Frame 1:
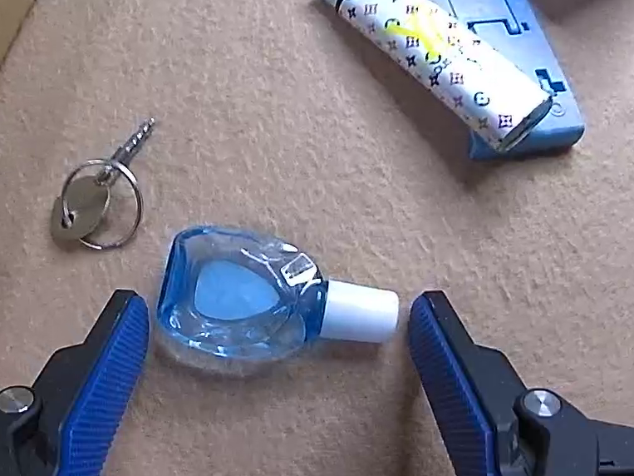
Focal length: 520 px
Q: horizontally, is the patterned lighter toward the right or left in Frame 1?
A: right
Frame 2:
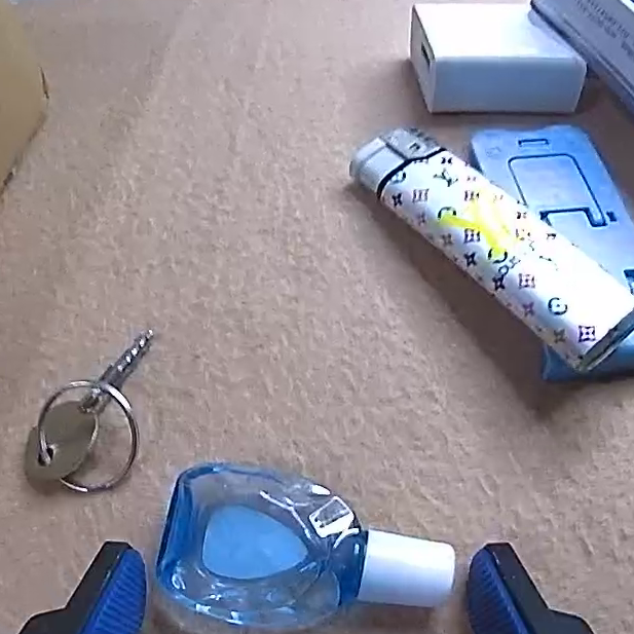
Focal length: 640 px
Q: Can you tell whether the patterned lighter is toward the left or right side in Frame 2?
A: right
